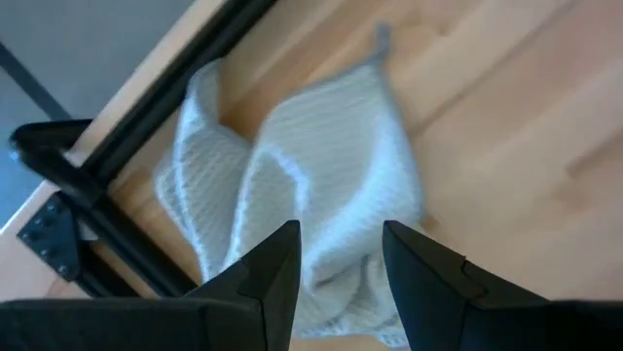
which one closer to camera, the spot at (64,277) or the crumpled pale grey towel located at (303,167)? The crumpled pale grey towel located at (303,167)
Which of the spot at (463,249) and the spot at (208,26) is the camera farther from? The spot at (463,249)
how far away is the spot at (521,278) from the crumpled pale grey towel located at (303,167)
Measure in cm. 20.4 centimeters
